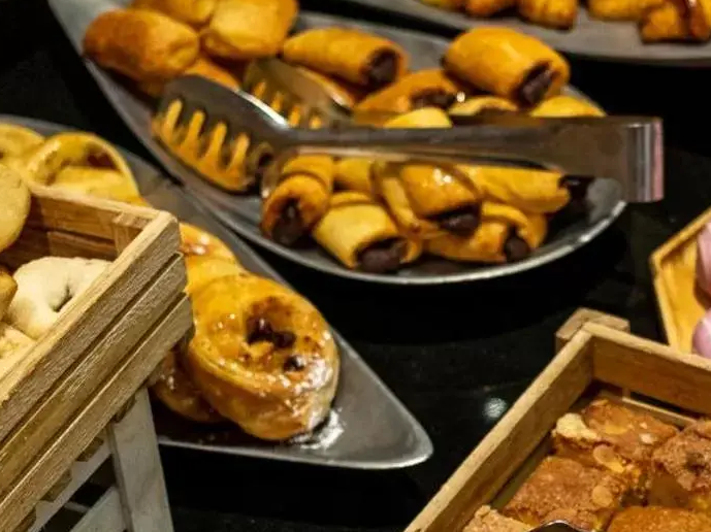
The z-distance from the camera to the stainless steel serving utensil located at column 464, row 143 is 126 centimetres.
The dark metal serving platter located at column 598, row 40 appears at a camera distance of 142 centimetres.
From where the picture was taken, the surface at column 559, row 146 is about 125 centimetres away.
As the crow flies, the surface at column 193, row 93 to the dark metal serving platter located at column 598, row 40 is 23 centimetres.
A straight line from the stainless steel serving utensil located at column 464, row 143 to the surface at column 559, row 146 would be 5 centimetres long.
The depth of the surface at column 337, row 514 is 121 centimetres.
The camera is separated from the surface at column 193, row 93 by 133 centimetres.
